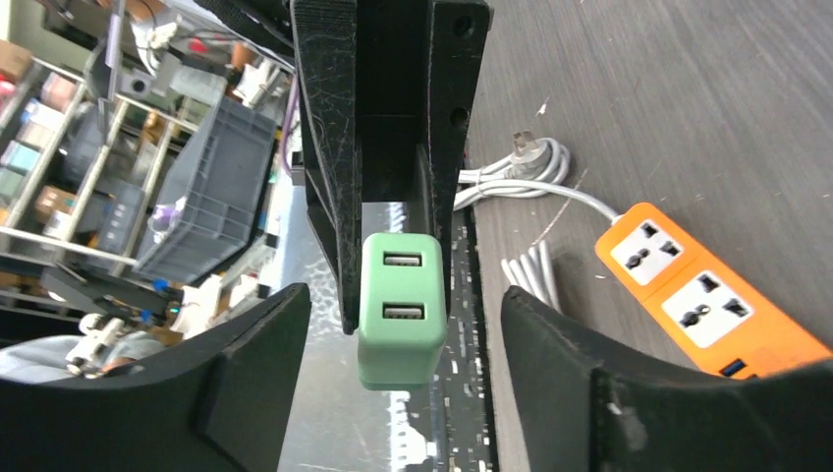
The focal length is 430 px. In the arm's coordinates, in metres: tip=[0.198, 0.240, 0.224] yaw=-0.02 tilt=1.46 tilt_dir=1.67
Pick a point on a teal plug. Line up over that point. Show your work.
Teal plug: pixel (403, 319)
Going straight down, the gripper lands at: (402, 292)
Gap right in the image ≈ 0.015 m
Gap up in the image ≈ -0.017 m
Image right, in the arm's axes = (cos(yaw), sin(yaw)) = (cos(-0.02), sin(-0.02)) = (1.000, -0.020)
Image up, in the arm's axes = (-sin(yaw), cos(yaw)) = (0.020, 1.000)
Move = gap right × image right + gap up × image up = 0.015 × (1.000, -0.020) + (-0.017) × (0.020, 1.000) = (0.015, -0.017) m
Goal = tip + move = (0.198, 0.240) + (0.015, -0.017) = (0.213, 0.223) m
Distance to move = √(0.015² + (-0.017)²) = 0.023 m
Lined up to begin with (within 0.02 m)? 0.023 ≥ 0.02, so no
